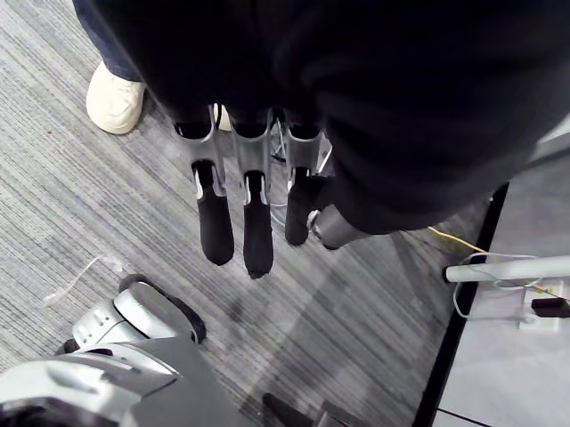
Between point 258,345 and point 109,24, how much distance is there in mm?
640

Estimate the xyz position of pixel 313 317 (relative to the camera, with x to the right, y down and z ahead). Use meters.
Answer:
(0.055, 0.235, 0.690)

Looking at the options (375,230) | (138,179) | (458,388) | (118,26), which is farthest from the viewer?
(458,388)

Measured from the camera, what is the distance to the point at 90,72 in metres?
0.57

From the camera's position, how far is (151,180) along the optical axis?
59.2 centimetres

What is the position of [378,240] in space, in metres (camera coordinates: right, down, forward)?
(0.269, 0.049, 0.846)

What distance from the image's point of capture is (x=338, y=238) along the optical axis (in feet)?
0.33

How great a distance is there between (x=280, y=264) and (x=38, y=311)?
47.0 centimetres

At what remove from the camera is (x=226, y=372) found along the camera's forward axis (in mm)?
572

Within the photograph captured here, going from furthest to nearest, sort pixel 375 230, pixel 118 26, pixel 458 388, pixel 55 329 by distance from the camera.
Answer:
pixel 458 388
pixel 55 329
pixel 375 230
pixel 118 26

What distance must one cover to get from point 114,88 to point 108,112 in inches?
2.07

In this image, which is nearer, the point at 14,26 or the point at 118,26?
the point at 118,26

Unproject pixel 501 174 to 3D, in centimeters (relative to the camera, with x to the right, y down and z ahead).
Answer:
(4.7, -1.1, 6.1)

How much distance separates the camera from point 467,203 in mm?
69

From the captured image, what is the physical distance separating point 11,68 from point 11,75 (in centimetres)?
1.4

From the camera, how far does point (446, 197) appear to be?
0.217 ft

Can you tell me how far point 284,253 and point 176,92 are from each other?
0.63 m

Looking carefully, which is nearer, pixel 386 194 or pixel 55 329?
pixel 386 194

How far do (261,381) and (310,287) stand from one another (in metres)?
0.24

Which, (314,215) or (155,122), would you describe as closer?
(314,215)

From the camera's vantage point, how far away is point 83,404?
0.14 meters

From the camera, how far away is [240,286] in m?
0.63

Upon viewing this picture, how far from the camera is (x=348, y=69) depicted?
50mm
